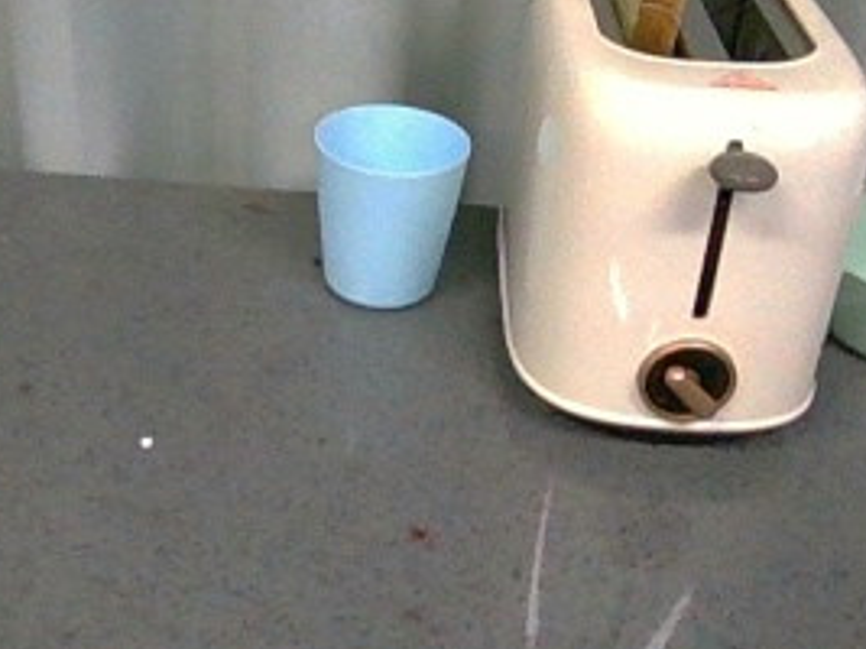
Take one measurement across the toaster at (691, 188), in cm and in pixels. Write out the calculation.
Actual size ~ 13.3 cm
Opposite edges: (525, 164), (855, 213)
Size in pixels = sqrt((855 - 525)**2 + (213 - 164)**2) = 334 px
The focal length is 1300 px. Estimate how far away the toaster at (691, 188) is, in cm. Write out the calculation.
Distance = focal length * actual size / size in pixels = 1300 * 13.3 / 334 = 51.8 cm
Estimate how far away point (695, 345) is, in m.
0.53
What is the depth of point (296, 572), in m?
0.50
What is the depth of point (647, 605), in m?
0.49
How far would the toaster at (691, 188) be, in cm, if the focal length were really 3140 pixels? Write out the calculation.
Distance = focal length * actual size / size in pixels = 3140 * 13.3 / 334 = 125.0 cm
